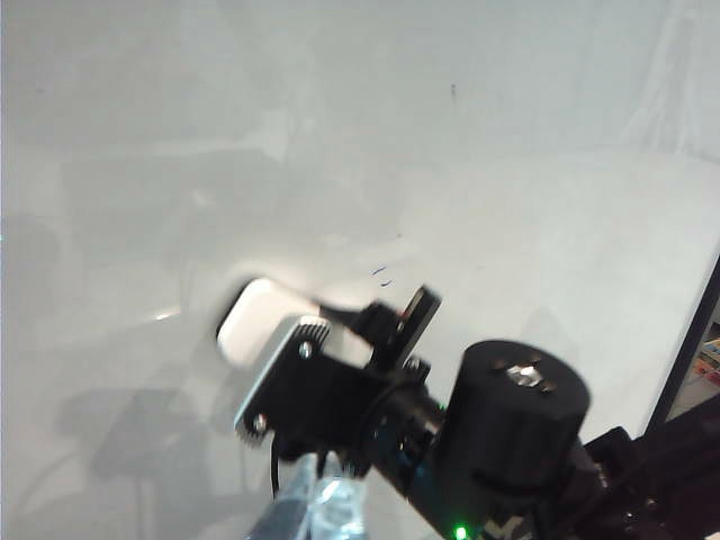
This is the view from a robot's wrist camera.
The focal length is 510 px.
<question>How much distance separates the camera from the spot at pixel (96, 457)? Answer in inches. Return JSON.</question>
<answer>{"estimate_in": 14.2}</answer>
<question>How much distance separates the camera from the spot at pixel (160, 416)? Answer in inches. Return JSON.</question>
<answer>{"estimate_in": 14.7}</answer>
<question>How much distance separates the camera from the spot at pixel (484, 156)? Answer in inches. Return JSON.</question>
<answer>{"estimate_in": 16.8}</answer>
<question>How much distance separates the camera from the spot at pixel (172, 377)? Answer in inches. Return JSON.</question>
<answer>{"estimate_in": 14.4}</answer>
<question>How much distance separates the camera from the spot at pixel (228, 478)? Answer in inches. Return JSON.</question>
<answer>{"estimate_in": 16.9}</answer>
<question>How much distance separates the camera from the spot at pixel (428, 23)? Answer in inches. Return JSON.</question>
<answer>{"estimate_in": 13.8}</answer>
